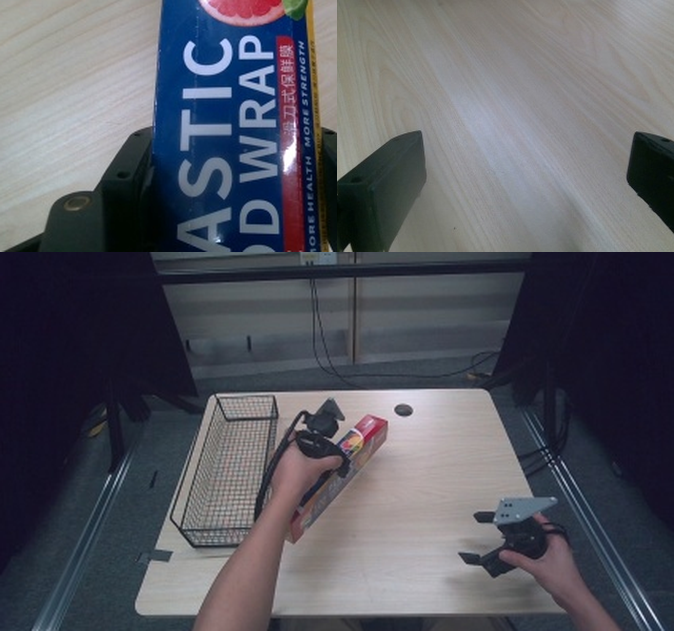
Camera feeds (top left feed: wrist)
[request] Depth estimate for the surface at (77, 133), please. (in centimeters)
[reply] 21.7 centimeters.
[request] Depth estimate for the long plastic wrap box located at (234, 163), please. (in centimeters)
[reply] 8.1 centimeters.
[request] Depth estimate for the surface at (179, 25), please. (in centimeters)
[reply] 9.6 centimeters.
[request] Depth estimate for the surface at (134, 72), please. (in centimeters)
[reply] 22.0 centimeters.
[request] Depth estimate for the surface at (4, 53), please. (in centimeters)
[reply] 21.8 centimeters.
